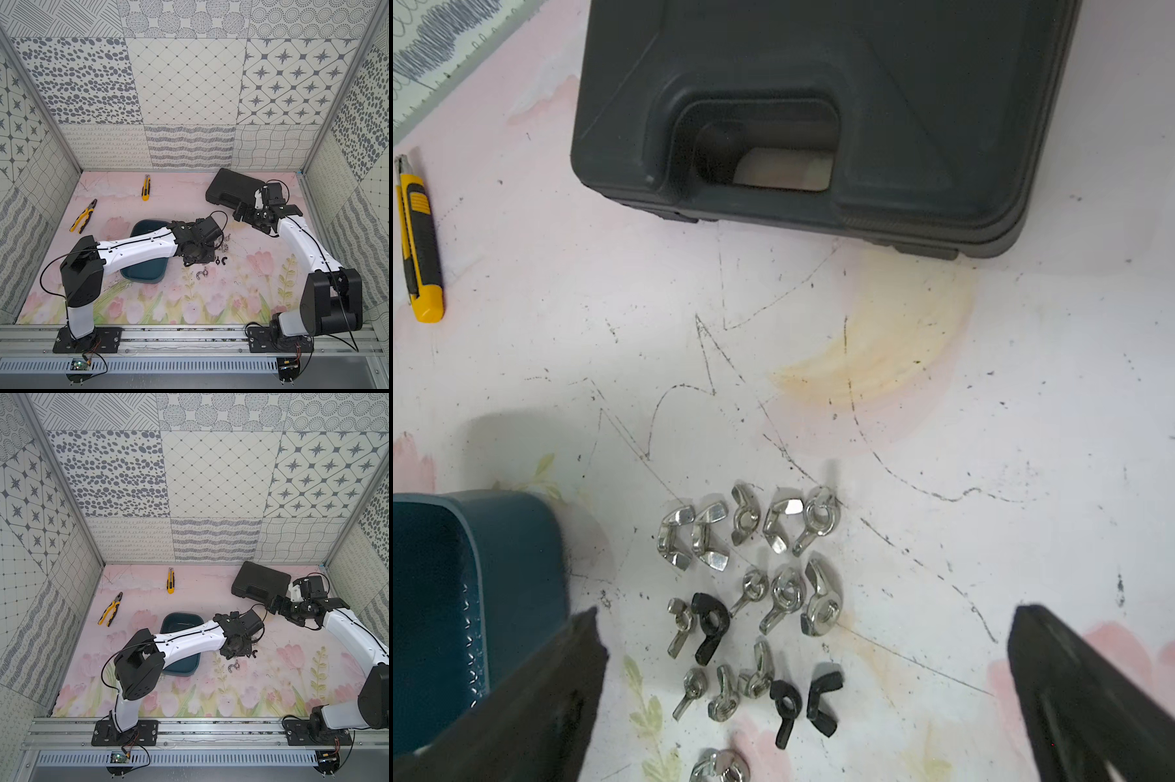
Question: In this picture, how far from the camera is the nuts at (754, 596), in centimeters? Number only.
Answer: 26.2

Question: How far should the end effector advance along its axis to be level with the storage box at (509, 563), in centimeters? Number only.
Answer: 15.3

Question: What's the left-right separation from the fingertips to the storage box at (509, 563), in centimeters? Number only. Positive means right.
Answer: -20.3

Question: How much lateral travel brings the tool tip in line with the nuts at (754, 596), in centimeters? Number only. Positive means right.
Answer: -3.1

